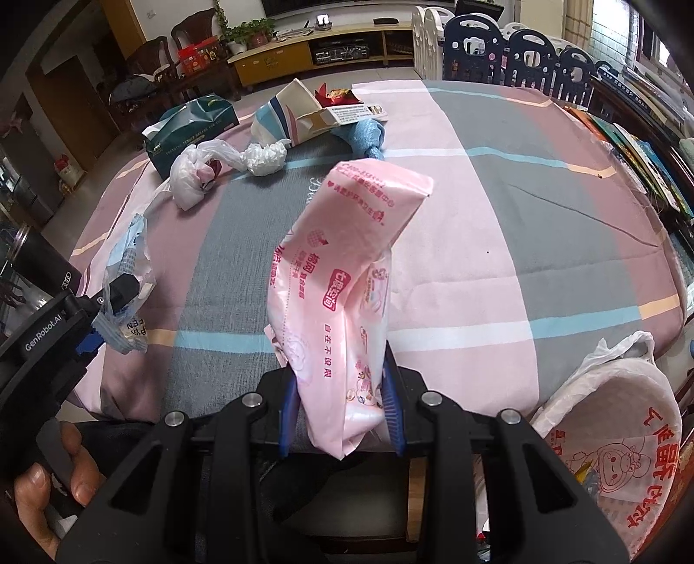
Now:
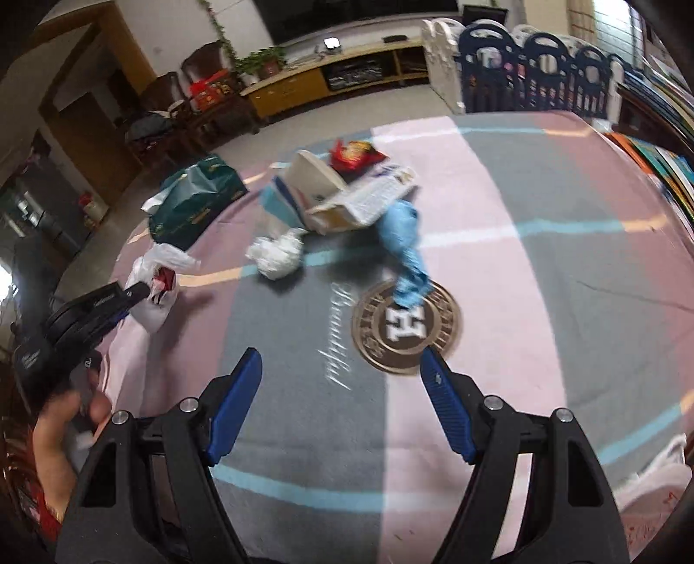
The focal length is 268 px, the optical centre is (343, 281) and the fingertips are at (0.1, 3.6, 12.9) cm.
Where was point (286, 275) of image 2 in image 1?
[271, 172]
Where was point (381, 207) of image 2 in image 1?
[354, 117]
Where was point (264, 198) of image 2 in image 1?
[260, 113]
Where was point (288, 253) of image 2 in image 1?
[276, 151]
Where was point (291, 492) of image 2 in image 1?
[260, 343]
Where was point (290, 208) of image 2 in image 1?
[280, 124]
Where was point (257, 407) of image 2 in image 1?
[234, 272]
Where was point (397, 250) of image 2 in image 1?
[365, 148]
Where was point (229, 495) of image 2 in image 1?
[198, 360]
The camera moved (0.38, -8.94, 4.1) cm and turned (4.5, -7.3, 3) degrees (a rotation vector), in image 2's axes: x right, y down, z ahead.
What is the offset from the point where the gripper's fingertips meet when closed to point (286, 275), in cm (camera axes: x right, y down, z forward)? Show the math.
In image 1: (271, 172)
Lens distortion: too large to triangulate
Estimated depth ~ 26.1 cm
Right of the camera = (x - centre x) * depth / focal length = (286 - 343) * 26.1 / 268 = -5.6 cm
Down from the camera = (y - centre y) * depth / focal length = (275 - 281) * 26.1 / 268 = -0.6 cm
From the fingertips = (right, down, depth) - fingertips = (-5.6, -0.6, 26.1) - (0.1, 3.6, 12.9) = (-5.7, -4.2, 13.2) cm
If I closed now, would that point be between the fingertips? no
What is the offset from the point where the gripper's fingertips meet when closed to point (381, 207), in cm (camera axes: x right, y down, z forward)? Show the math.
In image 1: (354, 117)
Lens distortion: too large to triangulate
Estimated depth ~ 20.9 cm
Right of the camera ~ 3.0 cm
Down from the camera ~ -6.0 cm
From the fingertips = (right, down, depth) - fingertips = (3.0, -6.0, 20.9) - (0.1, 3.6, 12.9) = (2.9, -9.6, 8.0) cm
If I closed now, would that point be between the fingertips? no
